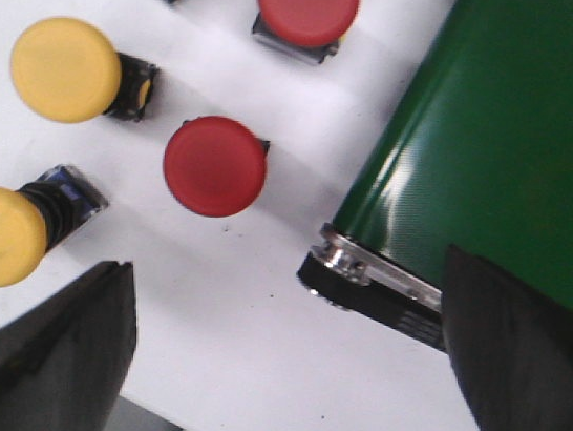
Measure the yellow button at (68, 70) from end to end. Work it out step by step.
Real size ~ 3.7 cm
Opposite edges: (12, 70), (121, 70)
Apparent size = 121 - 12 = 109 px
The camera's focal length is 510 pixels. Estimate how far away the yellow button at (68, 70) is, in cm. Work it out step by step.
Distance = focal length * real size / apparent size = 510 * 3.7 / 109 = 17.3 cm
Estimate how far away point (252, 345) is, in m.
0.274
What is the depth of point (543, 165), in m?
0.203
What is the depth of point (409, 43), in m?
0.263
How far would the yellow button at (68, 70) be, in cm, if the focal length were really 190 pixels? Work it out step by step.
Distance = focal length * real size / apparent size = 190 * 3.7 / 109 = 6.4 cm
